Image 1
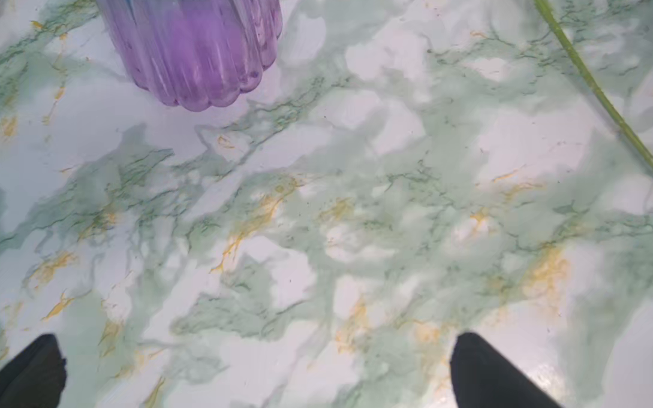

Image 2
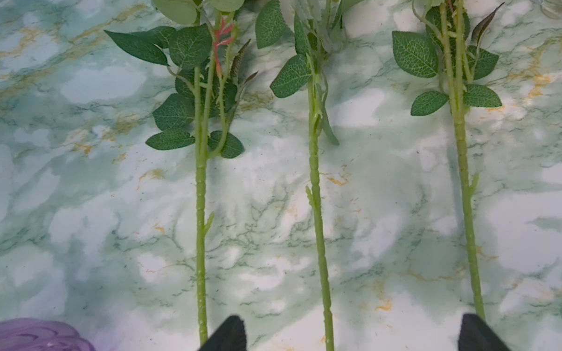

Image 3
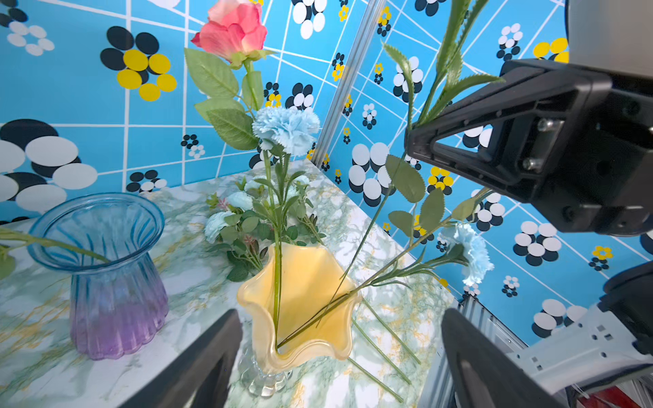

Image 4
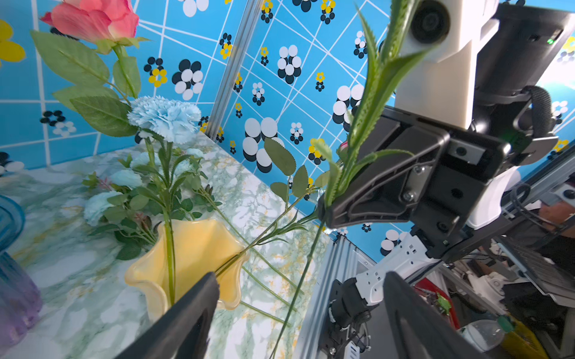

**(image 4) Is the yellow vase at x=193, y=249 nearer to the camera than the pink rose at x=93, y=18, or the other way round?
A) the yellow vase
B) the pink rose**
B

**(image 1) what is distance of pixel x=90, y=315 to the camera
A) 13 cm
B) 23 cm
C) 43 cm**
B

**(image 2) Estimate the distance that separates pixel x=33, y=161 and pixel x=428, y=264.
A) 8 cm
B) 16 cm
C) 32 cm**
C

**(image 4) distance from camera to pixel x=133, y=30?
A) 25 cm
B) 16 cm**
A

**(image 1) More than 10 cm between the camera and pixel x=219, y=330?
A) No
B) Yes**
B

